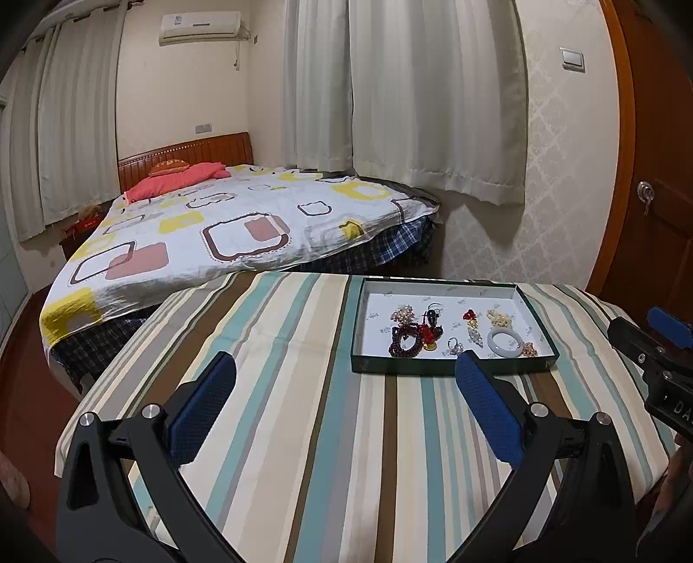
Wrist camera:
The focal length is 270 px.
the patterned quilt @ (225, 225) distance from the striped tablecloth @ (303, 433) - 69.1 centimetres
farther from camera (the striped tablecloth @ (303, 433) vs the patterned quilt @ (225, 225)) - The patterned quilt
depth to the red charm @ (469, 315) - 44.1 centimetres
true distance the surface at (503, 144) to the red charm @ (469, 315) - 63.5 centimetres
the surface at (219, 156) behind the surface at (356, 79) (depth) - 120.6 centimetres
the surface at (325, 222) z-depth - 86.8 centimetres
